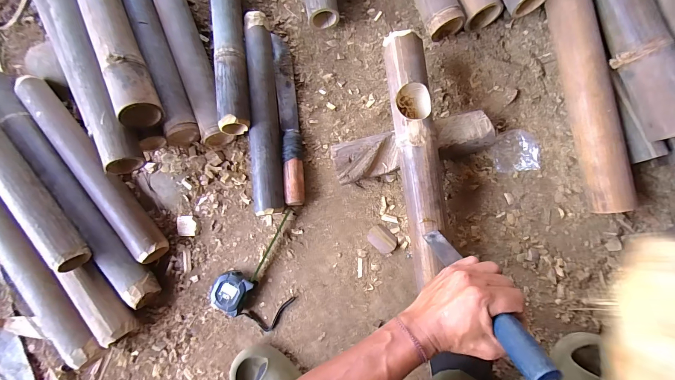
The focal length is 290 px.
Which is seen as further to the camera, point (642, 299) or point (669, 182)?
point (669, 182)

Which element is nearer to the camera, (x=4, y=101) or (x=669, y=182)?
(x=669, y=182)

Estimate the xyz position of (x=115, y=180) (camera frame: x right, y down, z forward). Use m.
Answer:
(-0.437, -0.018, 0.576)

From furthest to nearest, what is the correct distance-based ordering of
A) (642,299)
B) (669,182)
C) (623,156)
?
(669,182), (623,156), (642,299)

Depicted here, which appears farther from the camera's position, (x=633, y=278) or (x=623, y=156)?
(x=623, y=156)

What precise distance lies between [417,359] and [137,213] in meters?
0.549

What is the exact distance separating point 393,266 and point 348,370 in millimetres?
259

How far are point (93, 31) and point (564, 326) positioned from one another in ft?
3.068

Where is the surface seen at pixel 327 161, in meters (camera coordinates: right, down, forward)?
(-0.019, -0.055, 0.560)

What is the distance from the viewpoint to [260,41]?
54.9 cm

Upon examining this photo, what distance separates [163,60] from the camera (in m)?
0.554

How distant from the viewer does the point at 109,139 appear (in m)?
0.476

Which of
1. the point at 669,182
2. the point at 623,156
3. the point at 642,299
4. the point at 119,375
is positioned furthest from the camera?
the point at 119,375

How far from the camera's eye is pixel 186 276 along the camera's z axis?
565mm

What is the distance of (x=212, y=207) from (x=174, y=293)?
181 millimetres

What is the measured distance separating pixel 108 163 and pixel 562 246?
77.1cm

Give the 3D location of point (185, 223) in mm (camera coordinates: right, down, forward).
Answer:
(-299, 66, 576)

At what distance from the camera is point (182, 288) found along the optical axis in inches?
22.15

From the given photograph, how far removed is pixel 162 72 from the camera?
545 millimetres

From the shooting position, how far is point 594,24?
43.6 cm

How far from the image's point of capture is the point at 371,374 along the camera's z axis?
284mm

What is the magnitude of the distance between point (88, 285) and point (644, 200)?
97.3 centimetres

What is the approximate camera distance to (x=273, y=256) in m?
0.551
